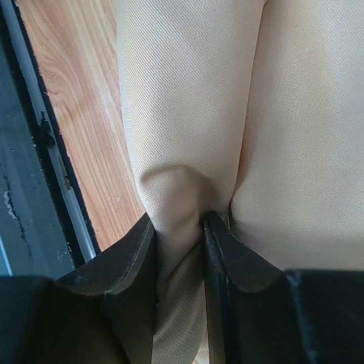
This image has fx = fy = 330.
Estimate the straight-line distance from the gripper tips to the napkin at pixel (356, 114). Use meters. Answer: 0.082 m.
